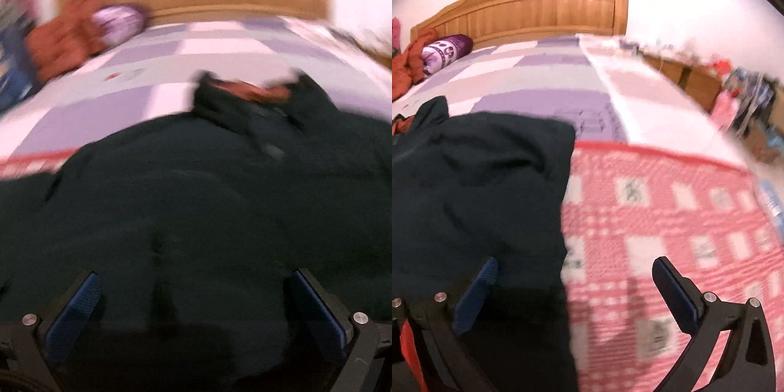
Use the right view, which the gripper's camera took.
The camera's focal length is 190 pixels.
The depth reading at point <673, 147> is 29.7 cm.
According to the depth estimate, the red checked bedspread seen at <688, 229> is 19.5 cm from the camera.
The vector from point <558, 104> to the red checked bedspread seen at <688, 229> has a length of 32.3 cm.
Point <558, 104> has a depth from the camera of 34.5 cm.
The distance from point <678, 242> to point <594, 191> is 11.0 cm.
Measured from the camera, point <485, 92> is 39.3 cm away.
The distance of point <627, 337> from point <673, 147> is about 29.4 cm.
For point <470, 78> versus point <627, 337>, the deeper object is point <470, 78>.
